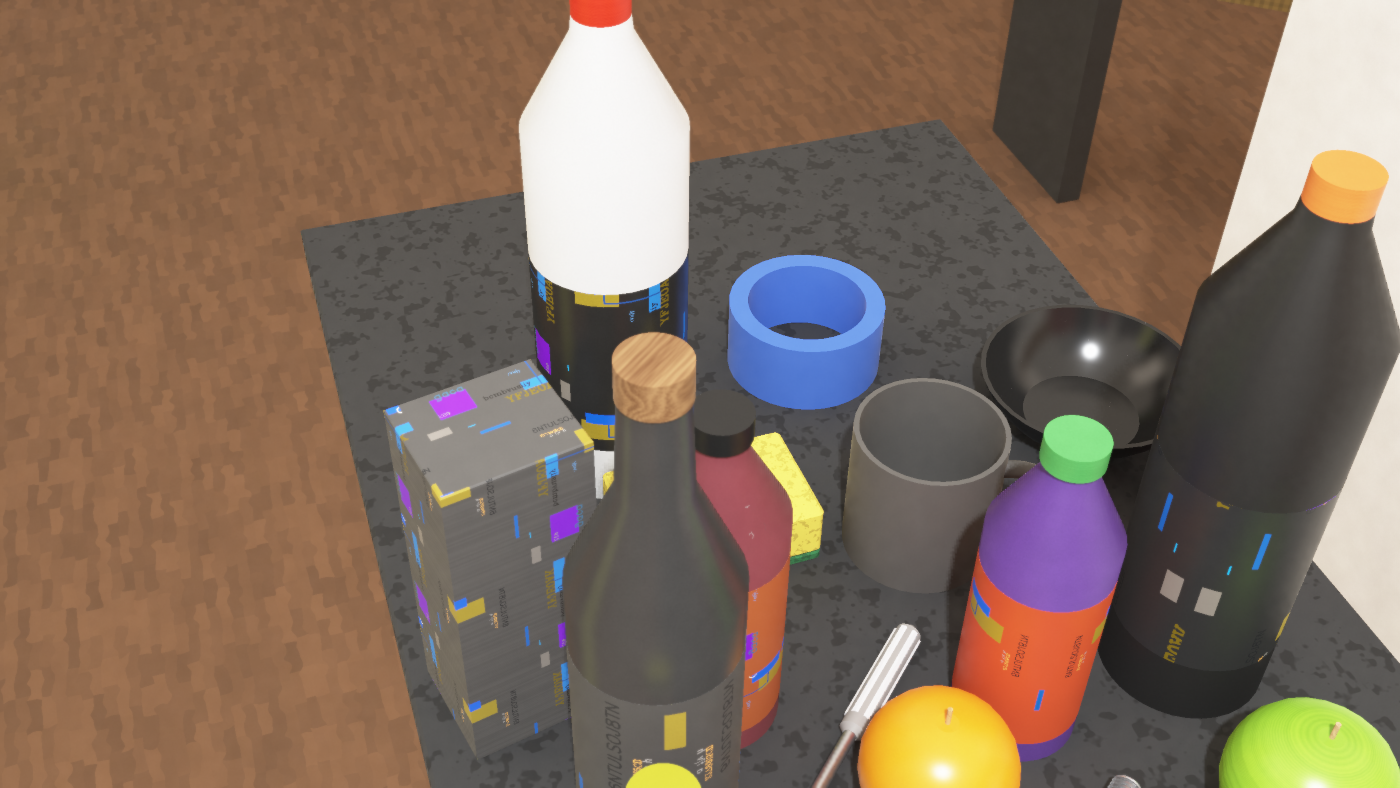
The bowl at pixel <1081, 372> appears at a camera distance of 0.987 m.
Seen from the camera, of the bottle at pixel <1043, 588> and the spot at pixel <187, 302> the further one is the spot at pixel <187, 302>.
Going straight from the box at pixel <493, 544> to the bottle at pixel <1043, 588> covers 0.248 m.
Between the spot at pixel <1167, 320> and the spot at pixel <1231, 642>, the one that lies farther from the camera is the spot at pixel <1167, 320>.
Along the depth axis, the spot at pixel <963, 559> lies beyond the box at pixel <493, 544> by 0.167 m.
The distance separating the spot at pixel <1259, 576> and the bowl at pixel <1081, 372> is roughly 0.289 m.
